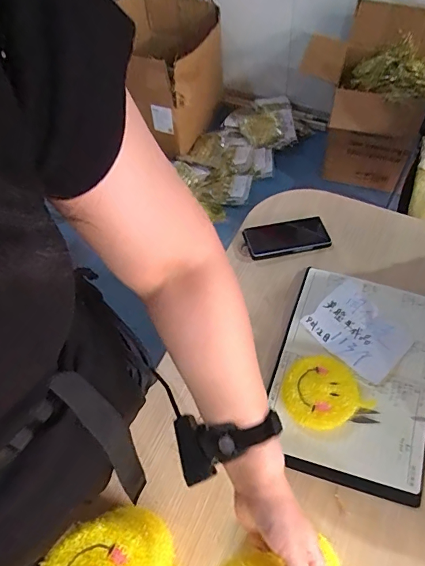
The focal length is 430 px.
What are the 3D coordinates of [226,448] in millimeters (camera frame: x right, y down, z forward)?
(14, 156, 387)

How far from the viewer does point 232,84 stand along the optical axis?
235.2 cm

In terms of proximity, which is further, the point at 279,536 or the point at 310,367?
the point at 310,367

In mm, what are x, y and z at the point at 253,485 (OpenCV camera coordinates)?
(39, 193, 388)

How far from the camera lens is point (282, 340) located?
718 mm

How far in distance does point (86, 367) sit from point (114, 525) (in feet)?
0.670

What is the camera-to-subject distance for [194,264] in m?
0.372

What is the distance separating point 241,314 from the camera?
15.50 inches

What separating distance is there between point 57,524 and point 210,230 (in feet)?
1.039

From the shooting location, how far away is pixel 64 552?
451 mm

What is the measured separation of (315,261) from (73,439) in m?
0.580

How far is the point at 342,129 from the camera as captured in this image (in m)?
1.706

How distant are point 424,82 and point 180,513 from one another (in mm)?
1849

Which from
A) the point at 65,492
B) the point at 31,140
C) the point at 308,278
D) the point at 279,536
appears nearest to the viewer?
the point at 31,140

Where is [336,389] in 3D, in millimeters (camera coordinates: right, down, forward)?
(190, 164, 620)

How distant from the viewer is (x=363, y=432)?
613mm

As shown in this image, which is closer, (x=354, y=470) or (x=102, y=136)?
(x=102, y=136)

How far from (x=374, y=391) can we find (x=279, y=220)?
39.4 centimetres

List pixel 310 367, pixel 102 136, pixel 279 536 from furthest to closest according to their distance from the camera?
pixel 310 367, pixel 279 536, pixel 102 136

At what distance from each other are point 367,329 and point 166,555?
0.451m

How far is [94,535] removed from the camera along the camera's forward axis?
0.461 meters

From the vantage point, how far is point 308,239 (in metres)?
0.838
